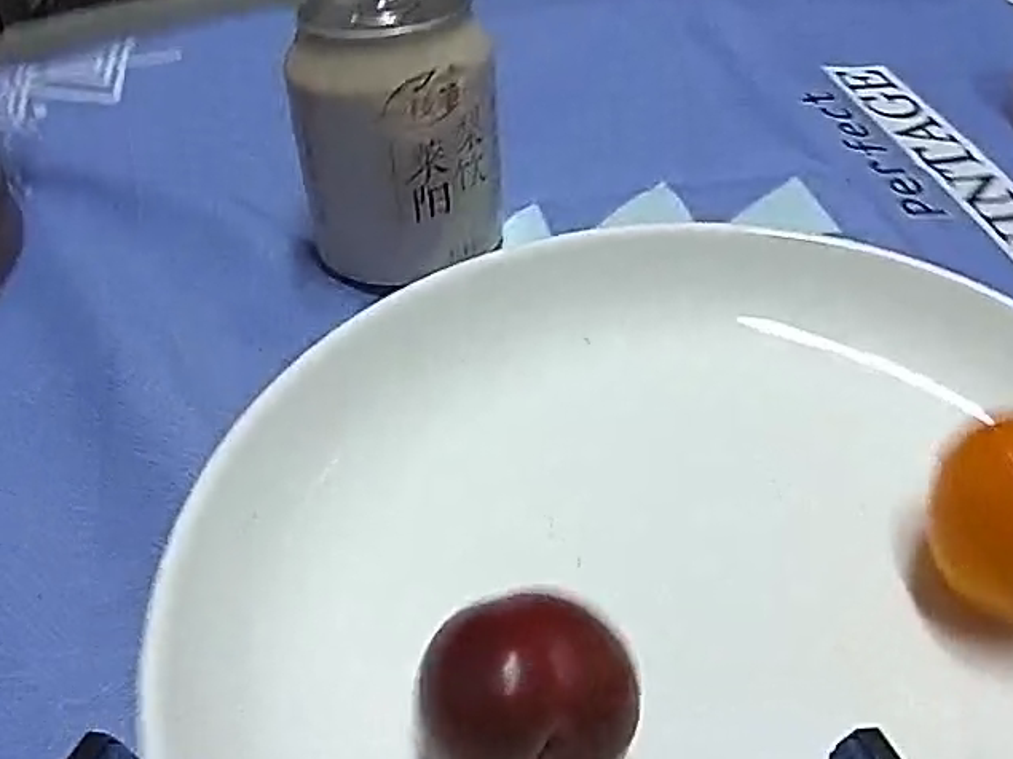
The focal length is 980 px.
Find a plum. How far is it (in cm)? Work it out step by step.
Position in the image: (527, 699)
Edge pixels: (418, 723), (637, 679)
Apparent size = √((637 − 418)² + (723 − 679)²) = 223 px
Physical size ≈ 3.9 cm
Depth = focal length × physical size / apparent size = 980 × 3.9 / 223 = 17.1 cm
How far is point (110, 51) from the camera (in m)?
0.460
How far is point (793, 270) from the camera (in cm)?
26.8
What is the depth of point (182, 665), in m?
0.180
